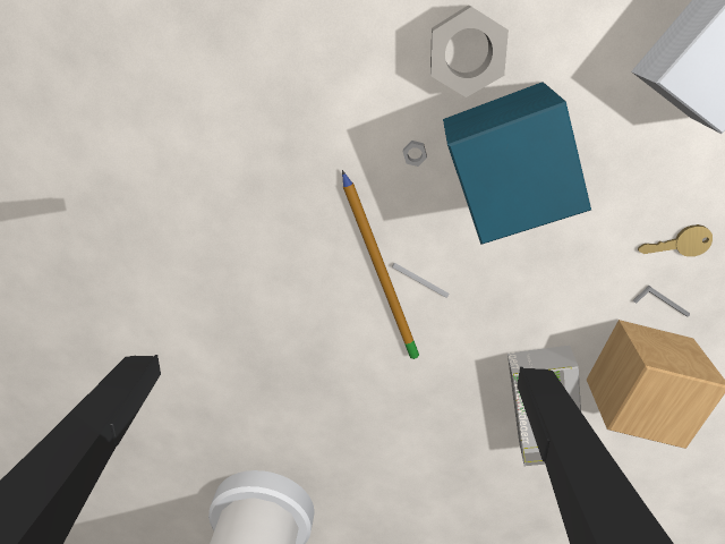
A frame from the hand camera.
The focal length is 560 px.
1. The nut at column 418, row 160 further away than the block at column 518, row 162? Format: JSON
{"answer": true}
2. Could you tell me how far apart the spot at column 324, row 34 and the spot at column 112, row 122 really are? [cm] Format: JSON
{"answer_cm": 14.4}
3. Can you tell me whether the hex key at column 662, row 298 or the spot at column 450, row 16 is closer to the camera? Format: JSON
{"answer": "spot at column 450, row 16"}
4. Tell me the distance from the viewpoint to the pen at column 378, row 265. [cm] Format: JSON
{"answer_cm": 37.0}
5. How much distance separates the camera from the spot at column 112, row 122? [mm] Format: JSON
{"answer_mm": 348}
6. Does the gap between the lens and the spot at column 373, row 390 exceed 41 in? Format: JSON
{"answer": false}
